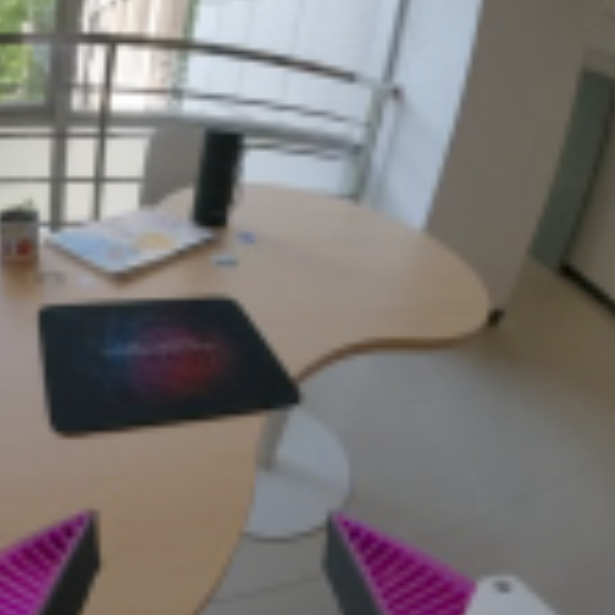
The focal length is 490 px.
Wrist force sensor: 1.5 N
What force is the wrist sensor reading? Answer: 1.5 N
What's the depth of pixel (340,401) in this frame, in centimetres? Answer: 184 centimetres.
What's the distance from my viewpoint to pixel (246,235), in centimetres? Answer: 102 centimetres.
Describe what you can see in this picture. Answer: A curved light wood desk holds a dark mousepad, a flat item with a pale colourful top and an upright black object, with a metal railing behind it and two magenta gripper fingers in front.
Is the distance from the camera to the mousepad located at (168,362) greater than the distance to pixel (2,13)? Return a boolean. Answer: False
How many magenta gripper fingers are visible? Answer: There are two magenta gripper fingers.
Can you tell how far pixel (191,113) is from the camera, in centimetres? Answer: 204 centimetres.
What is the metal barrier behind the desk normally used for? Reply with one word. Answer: Safety
